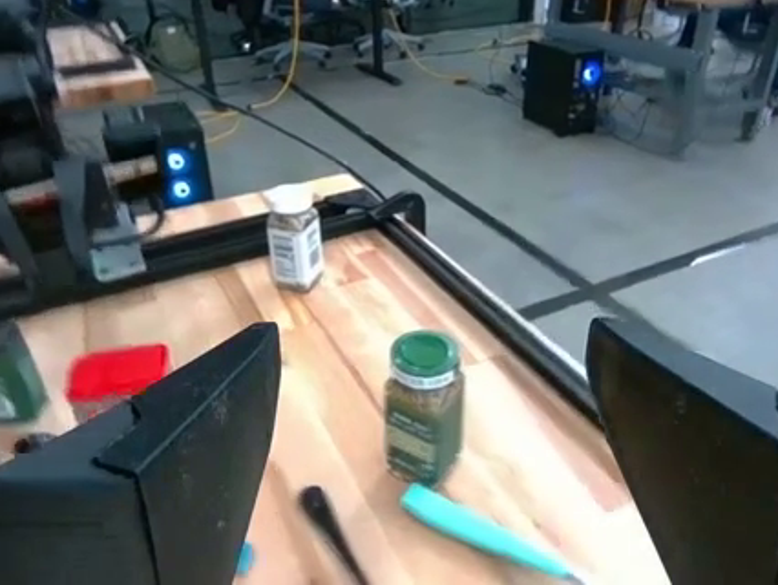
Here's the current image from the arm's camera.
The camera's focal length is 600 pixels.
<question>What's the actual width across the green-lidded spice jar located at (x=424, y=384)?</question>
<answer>about 5.2 centimetres</answer>
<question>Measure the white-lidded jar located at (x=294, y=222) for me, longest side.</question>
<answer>about 11.4 centimetres</answer>
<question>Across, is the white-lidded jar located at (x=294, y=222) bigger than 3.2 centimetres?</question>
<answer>yes</answer>
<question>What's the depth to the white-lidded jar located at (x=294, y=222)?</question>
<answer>about 59.7 centimetres</answer>
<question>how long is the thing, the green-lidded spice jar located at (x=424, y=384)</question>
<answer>about 10.8 centimetres</answer>
